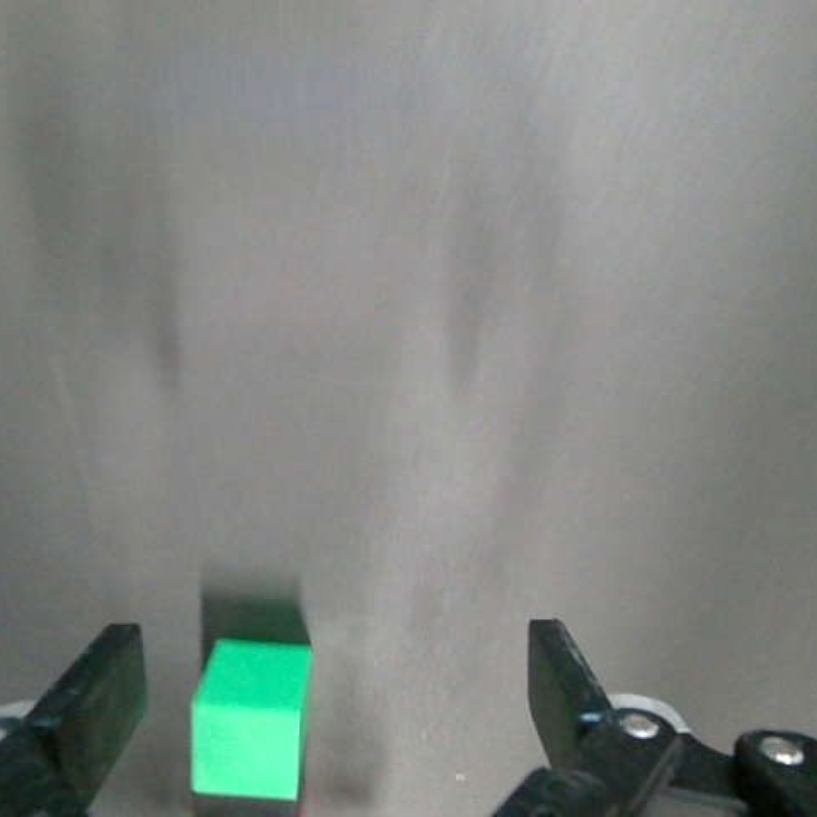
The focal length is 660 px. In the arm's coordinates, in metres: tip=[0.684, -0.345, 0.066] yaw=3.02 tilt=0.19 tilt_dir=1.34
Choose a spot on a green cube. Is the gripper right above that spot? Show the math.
Green cube: pixel (251, 697)
Spot straight below the gripper: (353, 541)
Offset right in the picture ~ -0.033 m
Offset up in the picture ~ -0.038 m
Picture right, in the arm's axes = (cos(yaw), sin(yaw)) = (cos(3.02), sin(3.02)) = (-0.993, 0.121)
Picture up, in the arm's axes = (-sin(yaw), cos(yaw)) = (-0.121, -0.993)
Move = offset right * picture right + offset up * picture up = -0.033 * (-0.993, 0.121) + (-0.038) * (-0.121, -0.993) = (0.037, 0.034) m
New position = tip + move = (0.684, -0.345) + (0.037, 0.034) = (0.721, -0.311) m
Length of the move = sqrt(0.037**2 + 0.034**2) = 0.050 m
Lined up (within 0.02 m)? 0.050 >= 0.02, so no
